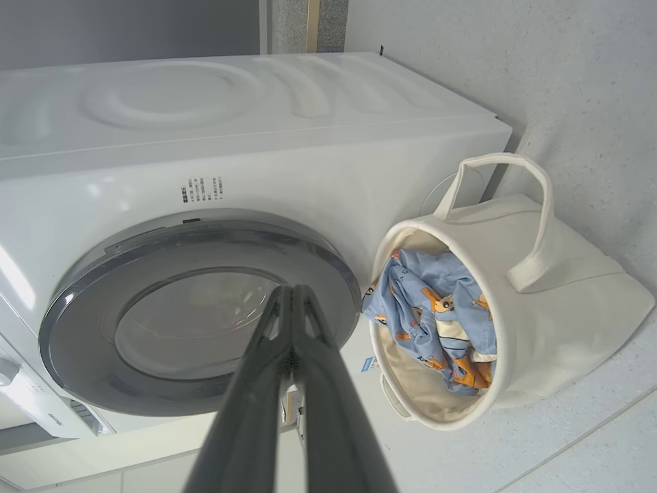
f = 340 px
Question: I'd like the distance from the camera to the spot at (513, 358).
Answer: The depth of the spot at (513, 358) is 35.9 cm.

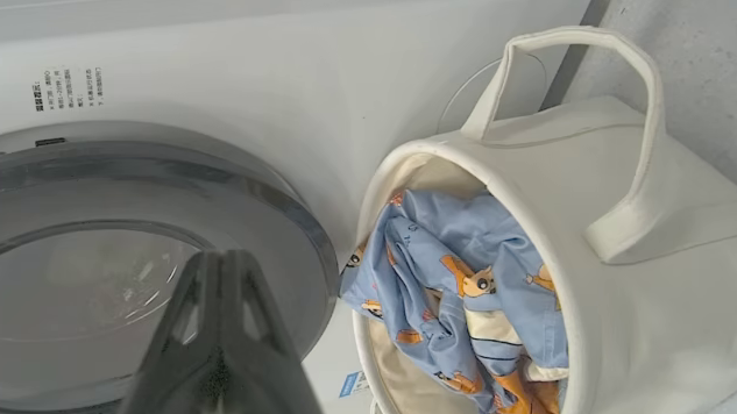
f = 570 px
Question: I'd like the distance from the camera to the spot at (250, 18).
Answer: The depth of the spot at (250, 18) is 40.2 cm.

